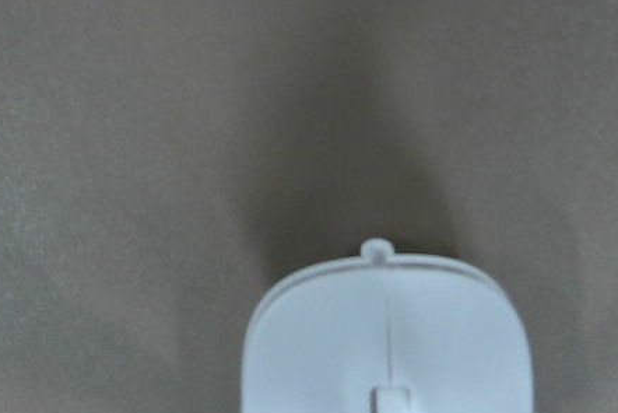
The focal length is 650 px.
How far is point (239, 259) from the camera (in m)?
0.131
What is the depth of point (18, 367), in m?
0.142
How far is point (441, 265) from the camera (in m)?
0.121
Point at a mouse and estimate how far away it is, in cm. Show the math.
Location: (381, 352)
Opposite edges: (243, 347), (529, 347)
Size in the image = 529 - 243 = 286 px
Physical size: about 5.4 cm
Depth = focal length * physical size / size in the image = 650 * 5.4 / 286 = 12.3 cm
